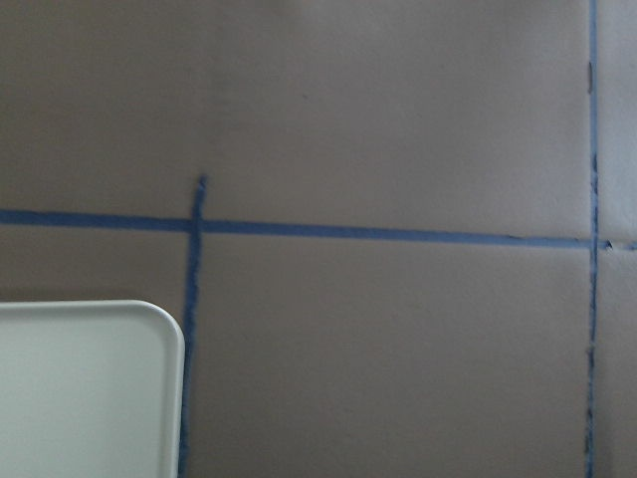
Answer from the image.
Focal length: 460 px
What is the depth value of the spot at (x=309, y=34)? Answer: 15.3 in
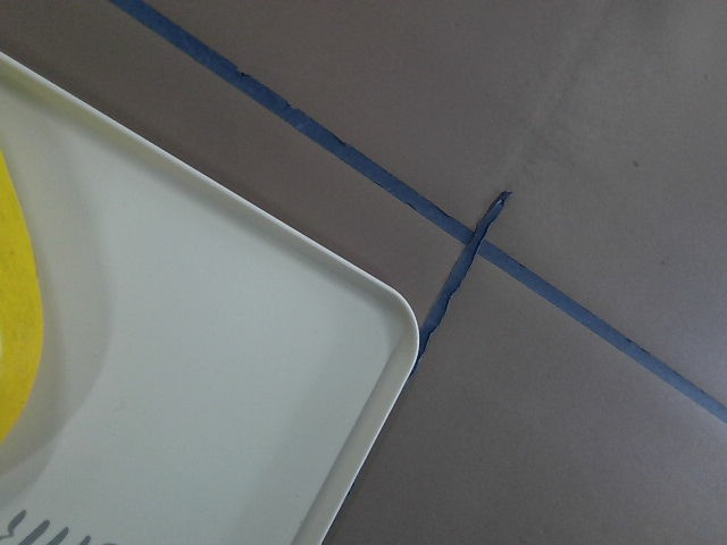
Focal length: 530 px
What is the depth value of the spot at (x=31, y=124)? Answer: 9.8 in
